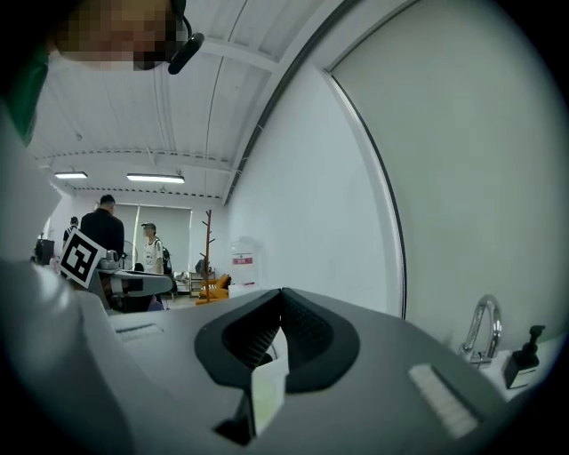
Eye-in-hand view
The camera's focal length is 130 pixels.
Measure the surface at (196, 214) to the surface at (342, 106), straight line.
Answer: 498.3 centimetres
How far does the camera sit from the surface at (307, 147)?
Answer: 98.6 centimetres
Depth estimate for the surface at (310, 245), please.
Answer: 89.8 centimetres
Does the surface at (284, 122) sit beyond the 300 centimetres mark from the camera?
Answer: No
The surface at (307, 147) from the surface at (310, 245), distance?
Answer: 77.4 centimetres
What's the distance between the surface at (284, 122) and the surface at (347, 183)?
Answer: 122.6 centimetres
